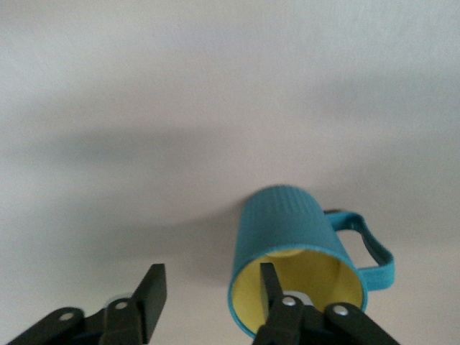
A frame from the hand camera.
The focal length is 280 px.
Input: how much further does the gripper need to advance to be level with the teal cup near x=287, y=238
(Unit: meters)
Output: 0.012 metres
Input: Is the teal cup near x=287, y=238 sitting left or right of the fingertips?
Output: Right
